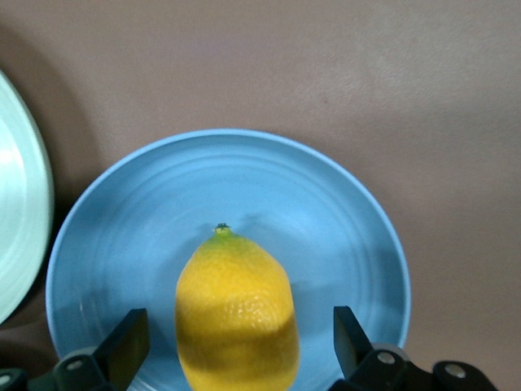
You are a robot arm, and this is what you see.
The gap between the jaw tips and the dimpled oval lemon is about 3.4 cm.
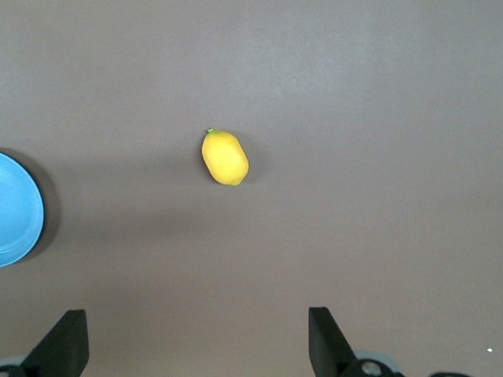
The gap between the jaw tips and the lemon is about 38.4 cm.
